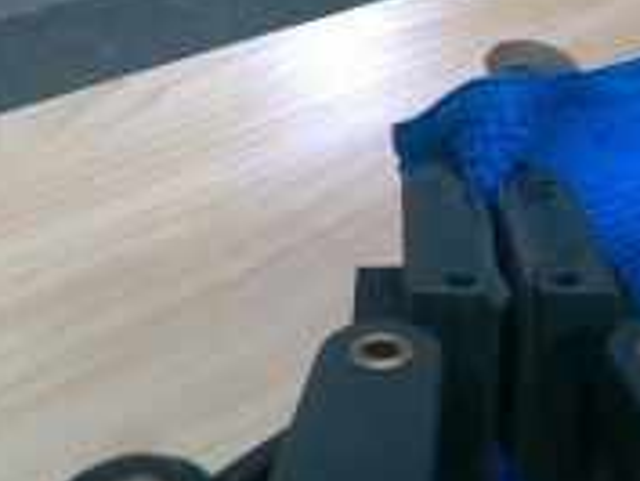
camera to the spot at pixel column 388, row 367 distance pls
6.9 cm
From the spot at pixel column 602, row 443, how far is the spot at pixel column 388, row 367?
2.1 cm
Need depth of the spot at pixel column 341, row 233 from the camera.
30.8 cm
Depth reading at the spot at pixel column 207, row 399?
26.1 cm
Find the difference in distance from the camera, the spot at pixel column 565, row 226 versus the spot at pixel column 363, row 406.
2.2 cm
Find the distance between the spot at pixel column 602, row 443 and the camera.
6.9 cm
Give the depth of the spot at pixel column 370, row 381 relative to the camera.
6.7 cm
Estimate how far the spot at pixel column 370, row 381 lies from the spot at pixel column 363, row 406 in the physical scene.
0.4 cm
